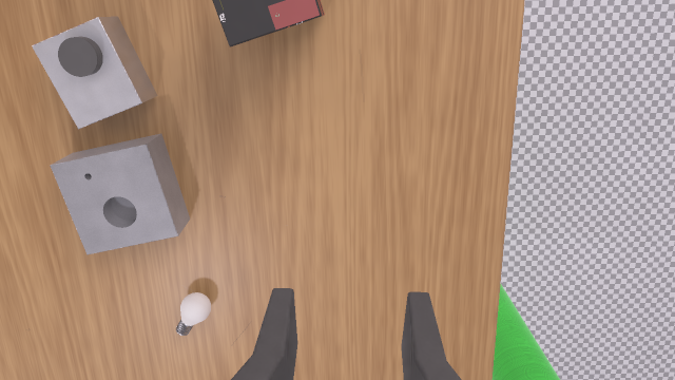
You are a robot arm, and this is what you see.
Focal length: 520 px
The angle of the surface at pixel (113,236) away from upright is 90 deg.
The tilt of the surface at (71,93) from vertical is 90 deg.
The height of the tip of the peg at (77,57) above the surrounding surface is 0.9 cm.
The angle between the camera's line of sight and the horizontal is 71 deg.
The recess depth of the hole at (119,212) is 1.4 cm.
